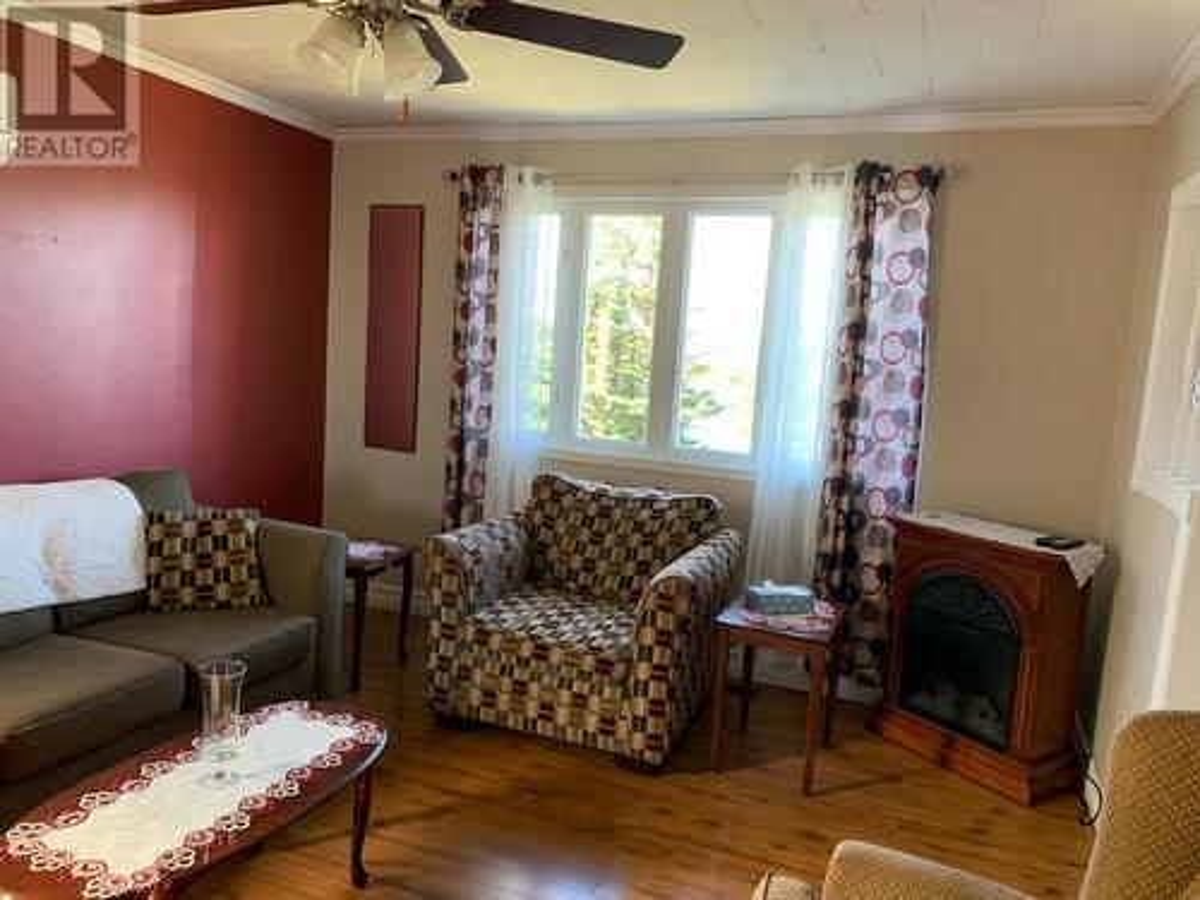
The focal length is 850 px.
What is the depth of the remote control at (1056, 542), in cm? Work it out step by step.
Edge pixels: (1034, 540), (1085, 543)
Physical span parallel to the image plane ≈ 17.4 cm
Apparent span = sqrt((1085 - 1034)^2 + (543 - 540)^2) = 51 px
Distance from the camera = focal length * physical span / apparent span = 850 * 17.4 / 51 = 290.0 cm
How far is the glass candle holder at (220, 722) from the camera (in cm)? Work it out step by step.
Edge pixels: (221, 659), (223, 783)
Physical span parallel to the image plane ≈ 28.6 cm
Apparent span = sqrt((223 - 221)^2 + (783 - 659)^2) = 124 px
Distance from the camera = focal length * physical span / apparent span = 850 * 28.6 / 124 = 196.0 cm
